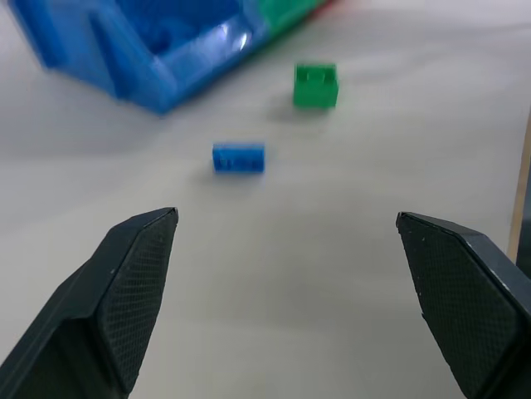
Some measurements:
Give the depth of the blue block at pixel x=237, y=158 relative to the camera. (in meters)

roughly 0.201 m

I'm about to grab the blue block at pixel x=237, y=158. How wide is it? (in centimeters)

roughly 1.8 cm

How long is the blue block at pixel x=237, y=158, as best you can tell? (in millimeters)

roughly 32 mm

